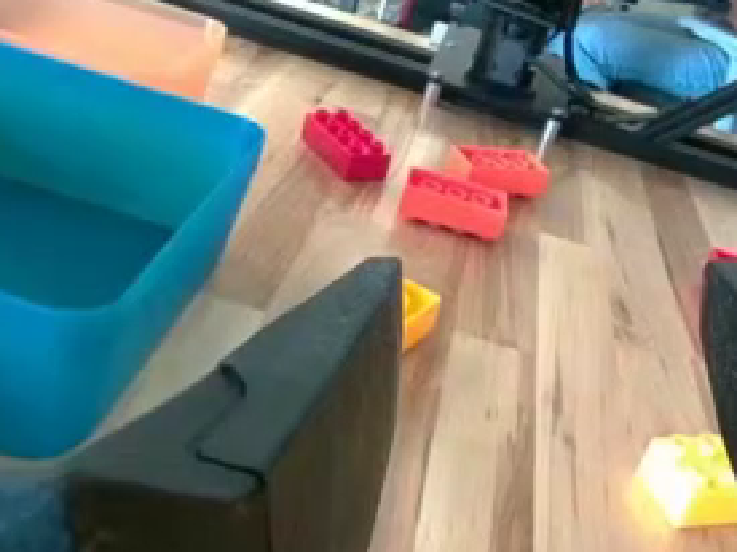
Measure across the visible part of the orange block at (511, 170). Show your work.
Real size: about 7.2 cm
Endpoints: (452, 151), (549, 182)
Size in pixels = sqrt((549 - 452)^2 + (182 - 151)^2) = 102 px
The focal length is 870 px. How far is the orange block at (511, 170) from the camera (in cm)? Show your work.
Depth = focal length * real size / size in pixels = 870 * 7.2 / 102 = 61.4 cm
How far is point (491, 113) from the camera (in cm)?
75.8
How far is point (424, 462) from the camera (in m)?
0.346
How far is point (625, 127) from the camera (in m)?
0.771
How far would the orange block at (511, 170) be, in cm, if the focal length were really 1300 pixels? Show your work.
Depth = focal length * real size / size in pixels = 1300 * 7.2 / 102 = 91.8 cm
